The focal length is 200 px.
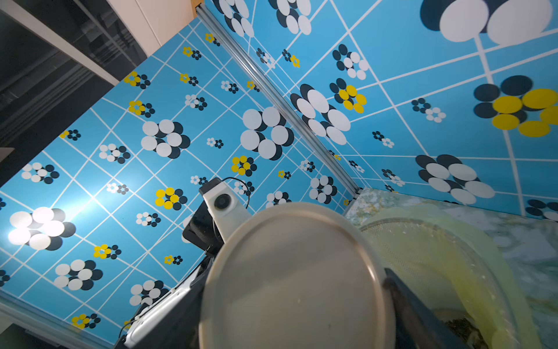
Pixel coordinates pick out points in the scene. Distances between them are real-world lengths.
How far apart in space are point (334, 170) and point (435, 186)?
1.392 ft

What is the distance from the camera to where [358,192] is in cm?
94.2

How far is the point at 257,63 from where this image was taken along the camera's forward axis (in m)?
0.775

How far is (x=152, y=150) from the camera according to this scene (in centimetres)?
71.1

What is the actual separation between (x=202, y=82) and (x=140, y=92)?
21.0 centimetres

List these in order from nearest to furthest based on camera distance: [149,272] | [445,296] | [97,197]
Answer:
[445,296], [97,197], [149,272]

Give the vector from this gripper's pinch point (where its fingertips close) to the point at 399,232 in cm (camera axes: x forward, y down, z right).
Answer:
(23.1, 4.6, 18.3)

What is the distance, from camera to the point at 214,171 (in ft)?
2.560

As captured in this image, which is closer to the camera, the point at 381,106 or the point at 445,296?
the point at 445,296

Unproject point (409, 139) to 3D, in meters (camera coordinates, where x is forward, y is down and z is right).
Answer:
(0.512, -0.077, 0.312)

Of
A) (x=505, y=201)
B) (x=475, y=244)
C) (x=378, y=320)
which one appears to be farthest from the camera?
(x=505, y=201)

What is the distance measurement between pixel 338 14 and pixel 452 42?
0.216 metres

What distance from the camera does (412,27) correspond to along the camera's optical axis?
0.325m

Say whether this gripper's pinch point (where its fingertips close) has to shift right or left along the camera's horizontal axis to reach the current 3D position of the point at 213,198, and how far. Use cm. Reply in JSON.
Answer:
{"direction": "left", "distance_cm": 9.5}

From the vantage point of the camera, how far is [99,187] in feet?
2.188

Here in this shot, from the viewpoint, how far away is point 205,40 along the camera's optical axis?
743 mm

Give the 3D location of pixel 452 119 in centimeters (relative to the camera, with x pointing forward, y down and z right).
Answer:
(39.2, -9.7, 32.6)

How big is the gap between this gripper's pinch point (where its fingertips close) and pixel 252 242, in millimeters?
28

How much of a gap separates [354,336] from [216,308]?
57mm

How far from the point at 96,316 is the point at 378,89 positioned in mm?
1136

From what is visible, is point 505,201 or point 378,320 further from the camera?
point 505,201

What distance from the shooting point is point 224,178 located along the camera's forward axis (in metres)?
0.793

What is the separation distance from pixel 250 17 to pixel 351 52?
359 millimetres

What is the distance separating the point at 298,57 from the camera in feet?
1.915

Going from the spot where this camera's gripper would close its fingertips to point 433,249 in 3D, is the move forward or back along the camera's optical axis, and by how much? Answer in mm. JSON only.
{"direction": "forward", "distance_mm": 194}

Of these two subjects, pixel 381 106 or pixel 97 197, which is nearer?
pixel 381 106

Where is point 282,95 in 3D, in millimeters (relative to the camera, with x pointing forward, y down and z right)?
(812, -293, -30)
